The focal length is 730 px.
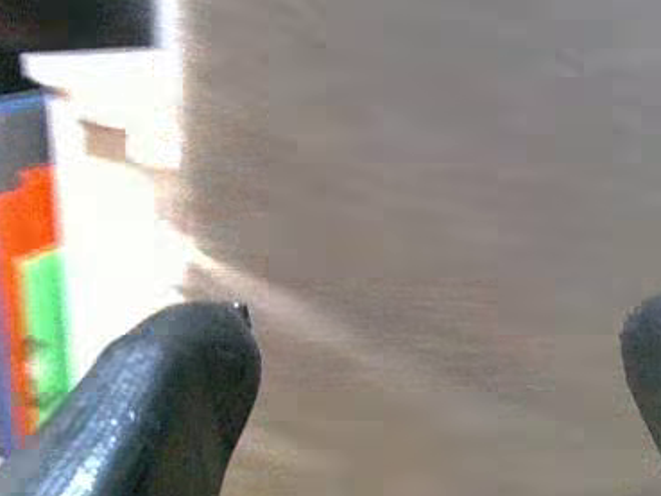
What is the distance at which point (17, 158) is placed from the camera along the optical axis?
100.4 centimetres

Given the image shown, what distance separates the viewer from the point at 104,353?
78mm

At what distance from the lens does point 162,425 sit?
0.228ft

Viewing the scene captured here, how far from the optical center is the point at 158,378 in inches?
2.88

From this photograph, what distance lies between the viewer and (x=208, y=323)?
0.089m

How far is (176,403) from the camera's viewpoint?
0.074 metres

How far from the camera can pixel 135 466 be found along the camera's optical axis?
6.5 cm

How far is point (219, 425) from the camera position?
9.1 cm

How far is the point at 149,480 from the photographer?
67mm

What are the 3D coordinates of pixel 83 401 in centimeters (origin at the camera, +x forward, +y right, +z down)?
(7.1, -2.3, 1.5)
